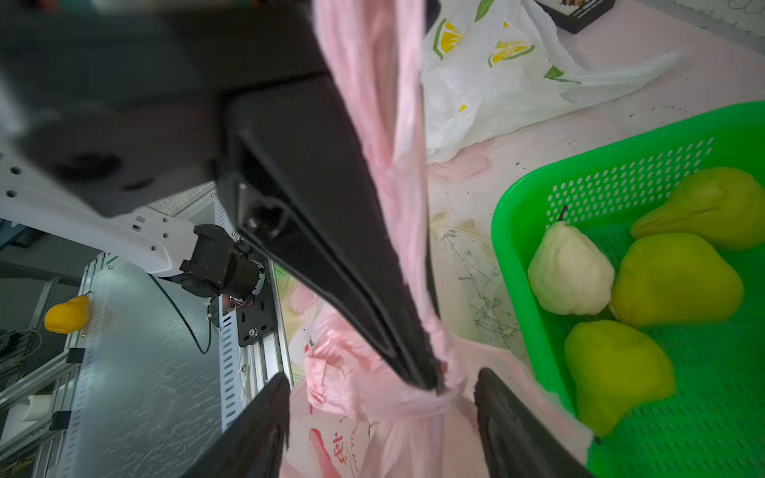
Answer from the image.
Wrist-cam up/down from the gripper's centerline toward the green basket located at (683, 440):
Down
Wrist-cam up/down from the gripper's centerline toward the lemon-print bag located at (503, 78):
Up
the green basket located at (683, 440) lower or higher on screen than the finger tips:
Lower
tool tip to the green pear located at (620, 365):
22.6 cm
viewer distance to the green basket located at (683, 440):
22.5 cm
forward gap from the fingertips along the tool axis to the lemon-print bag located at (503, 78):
34.4 cm
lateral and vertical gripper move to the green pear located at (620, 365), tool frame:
18.8 cm to the right / 9.3 cm down
